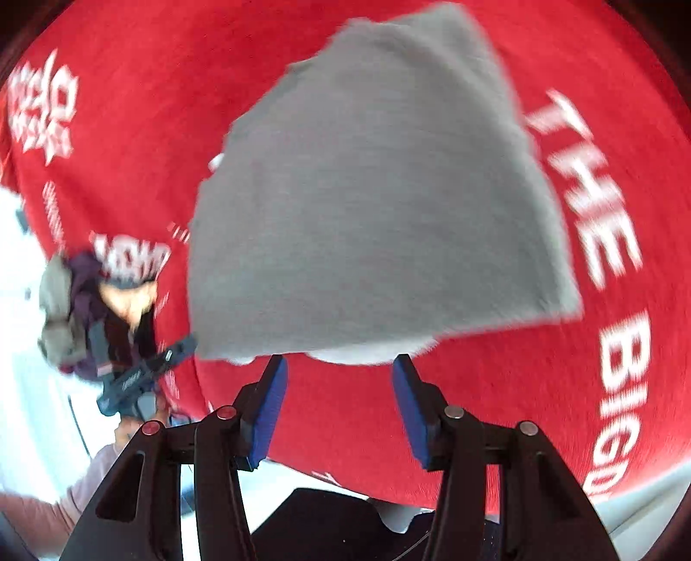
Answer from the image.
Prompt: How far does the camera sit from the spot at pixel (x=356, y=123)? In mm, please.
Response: 161

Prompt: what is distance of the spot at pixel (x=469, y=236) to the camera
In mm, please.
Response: 116

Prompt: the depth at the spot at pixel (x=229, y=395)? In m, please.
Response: 0.352

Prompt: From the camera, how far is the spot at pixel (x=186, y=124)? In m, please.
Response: 0.260

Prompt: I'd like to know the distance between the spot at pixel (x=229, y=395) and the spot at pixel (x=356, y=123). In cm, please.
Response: 38.0

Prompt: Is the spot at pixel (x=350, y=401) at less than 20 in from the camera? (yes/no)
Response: Yes

